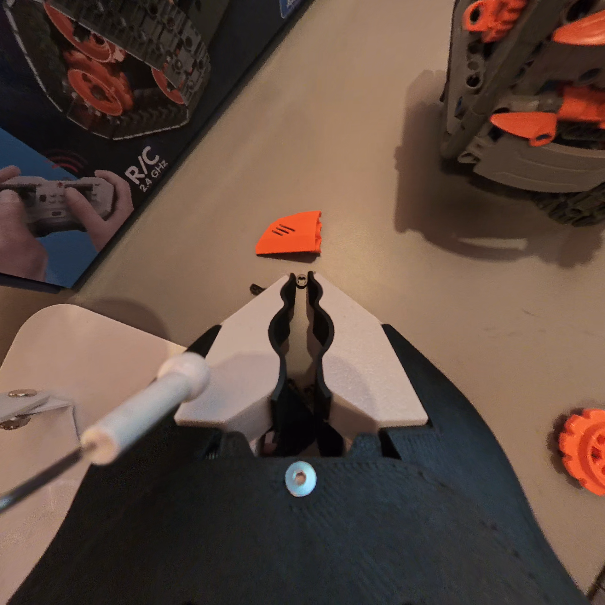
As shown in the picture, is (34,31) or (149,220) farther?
(149,220)

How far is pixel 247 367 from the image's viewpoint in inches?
3.05

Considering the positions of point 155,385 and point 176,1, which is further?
point 176,1

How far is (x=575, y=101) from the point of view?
9.4cm

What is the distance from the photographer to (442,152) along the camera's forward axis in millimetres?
126

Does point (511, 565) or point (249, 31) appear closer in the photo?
point (511, 565)

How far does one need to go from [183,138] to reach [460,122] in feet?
0.496

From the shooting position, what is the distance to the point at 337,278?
152mm

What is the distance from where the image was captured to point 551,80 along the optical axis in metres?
0.094

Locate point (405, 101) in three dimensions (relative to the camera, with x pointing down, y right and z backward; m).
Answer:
(-0.130, 0.067, -0.164)

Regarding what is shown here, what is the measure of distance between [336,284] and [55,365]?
174 millimetres

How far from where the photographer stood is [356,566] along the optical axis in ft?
0.129

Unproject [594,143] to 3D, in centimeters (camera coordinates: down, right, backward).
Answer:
(-7.2, 13.2, -11.5)

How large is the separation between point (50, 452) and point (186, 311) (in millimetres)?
105

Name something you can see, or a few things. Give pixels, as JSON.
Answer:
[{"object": "small black pin", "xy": [300, 282]}]

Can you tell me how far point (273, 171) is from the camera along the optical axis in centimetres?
16.3

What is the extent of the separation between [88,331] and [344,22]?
26.4 centimetres

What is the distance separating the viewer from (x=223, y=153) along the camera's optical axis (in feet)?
0.548
